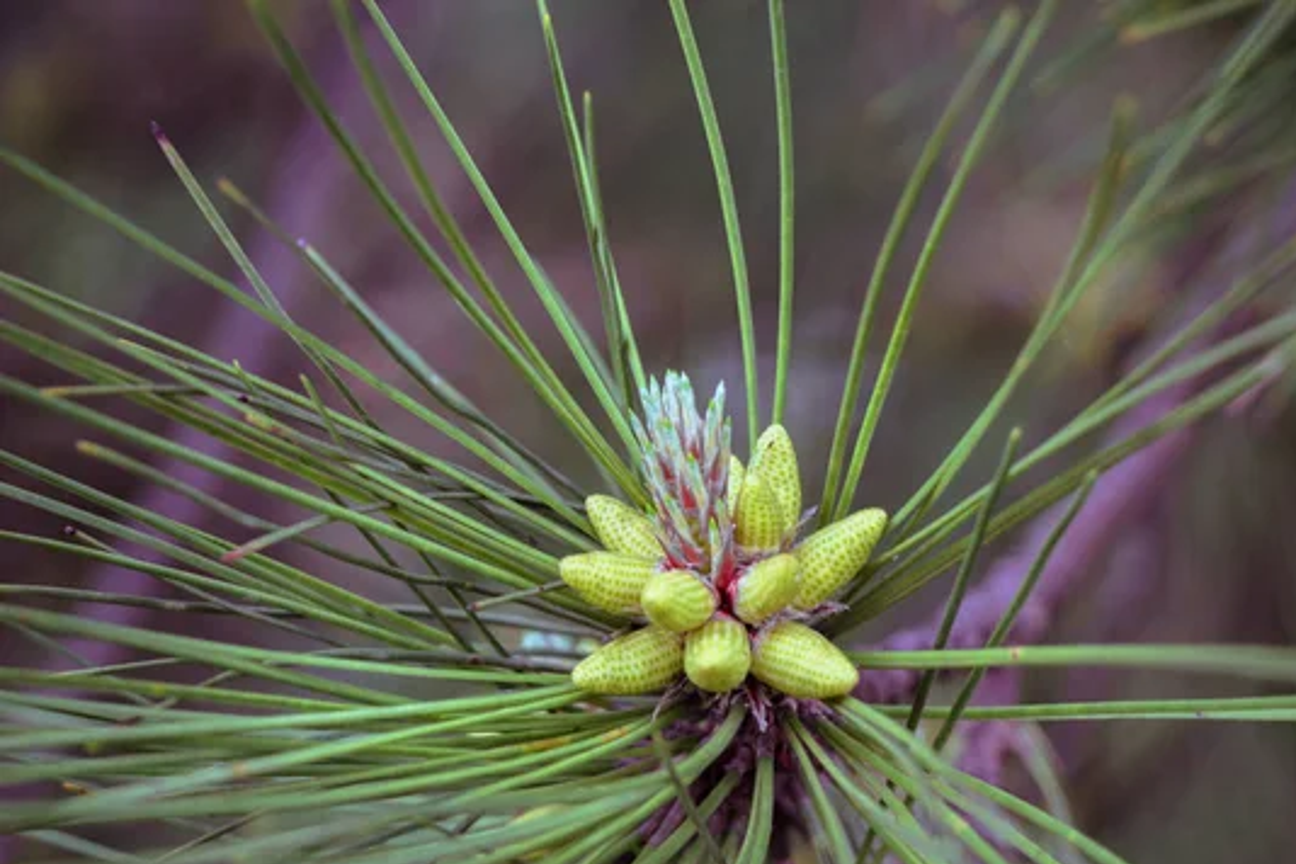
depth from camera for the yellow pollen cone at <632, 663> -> 10.1 inches
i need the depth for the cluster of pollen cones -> 10.3 inches
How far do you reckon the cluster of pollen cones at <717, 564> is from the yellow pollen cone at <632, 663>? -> 0.7 inches
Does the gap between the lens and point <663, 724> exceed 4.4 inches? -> Yes
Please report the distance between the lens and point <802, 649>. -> 10.0 inches
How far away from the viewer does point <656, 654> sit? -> 10.2 inches
